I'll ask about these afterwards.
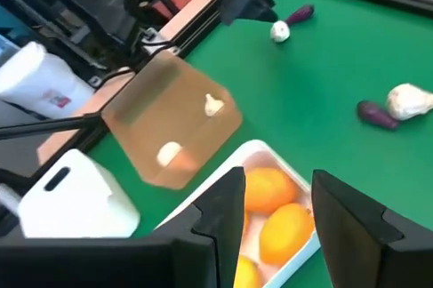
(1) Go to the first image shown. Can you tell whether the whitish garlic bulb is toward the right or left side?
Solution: right
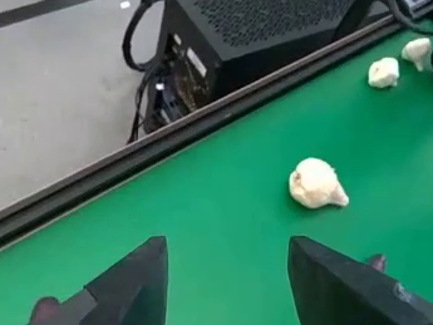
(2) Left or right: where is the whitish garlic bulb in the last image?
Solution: right
